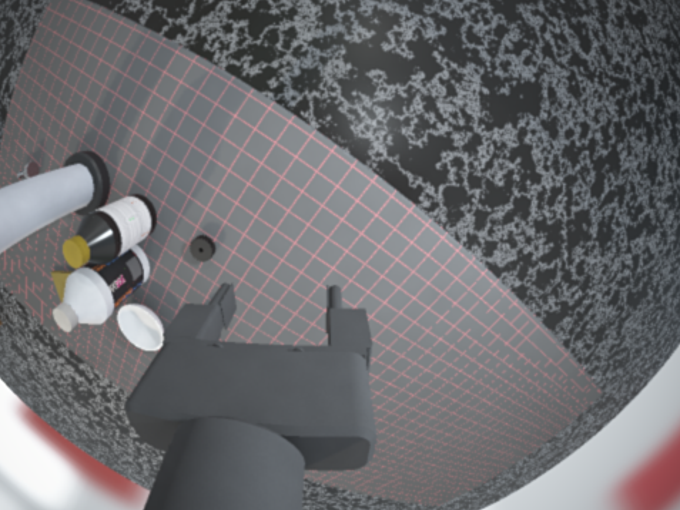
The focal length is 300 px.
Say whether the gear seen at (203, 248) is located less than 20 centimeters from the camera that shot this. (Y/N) N.
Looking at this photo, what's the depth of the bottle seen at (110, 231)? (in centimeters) 24.7 centimeters.
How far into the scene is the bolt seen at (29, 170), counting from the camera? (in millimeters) 273 millimeters.
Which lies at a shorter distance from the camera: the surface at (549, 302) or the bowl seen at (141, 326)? The bowl seen at (141, 326).
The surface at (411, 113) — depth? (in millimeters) 1113 millimeters.
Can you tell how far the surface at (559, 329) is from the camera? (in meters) 1.582 meters.
